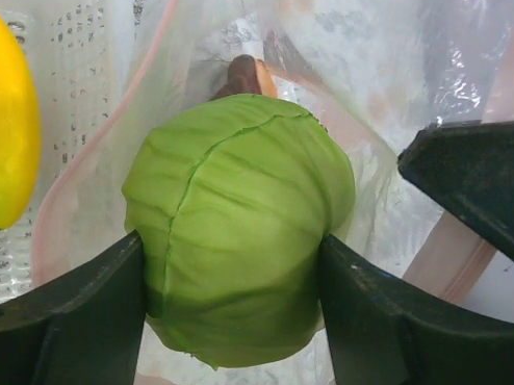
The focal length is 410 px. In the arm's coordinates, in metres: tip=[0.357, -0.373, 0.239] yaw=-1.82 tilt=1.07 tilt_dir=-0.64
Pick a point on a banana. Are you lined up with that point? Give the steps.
Banana: at (10, 150)
Spot straight below the gripper: (233, 239)
Error right in the image ≈ -0.059 m
Error up in the image ≈ 0.046 m
Image right, in the arm's axes = (cos(yaw), sin(yaw)) = (cos(-1.82), sin(-1.82)) = (-0.247, -0.969)
Image up, in the arm's axes = (-sin(yaw), cos(yaw)) = (0.969, -0.247)
Move = error right × image right + error up × image up = -0.059 × (-0.247, -0.969) + 0.046 × (0.969, -0.247) = (0.059, 0.046) m
Target = tip + move = (0.357, -0.373) + (0.059, 0.046) = (0.416, -0.327) m
Length of the move = √(0.059² + 0.046²) = 0.075 m
Lined up (within 0.02 m)? 0.075 ≥ 0.02, so no
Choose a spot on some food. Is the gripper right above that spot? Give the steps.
Food: at (237, 188)
Spot straight below the gripper: (233, 239)
Error right in the image ≈ -0.017 m
Error up in the image ≈ 0.016 m
Image right, in the arm's axes = (cos(yaw), sin(yaw)) = (cos(-1.82), sin(-1.82)) = (-0.247, -0.969)
Image up, in the arm's axes = (-sin(yaw), cos(yaw)) = (0.969, -0.247)
Move = error right × image right + error up × image up = -0.017 × (-0.247, -0.969) + 0.016 × (0.969, -0.247) = (0.020, 0.013) m
Target = tip + move = (0.357, -0.373) + (0.020, 0.013) = (0.377, -0.360) m
Length of the move = √(0.020² + 0.013²) = 0.024 m
Lined up (within 0.02 m)? 0.024 ≥ 0.02, so no
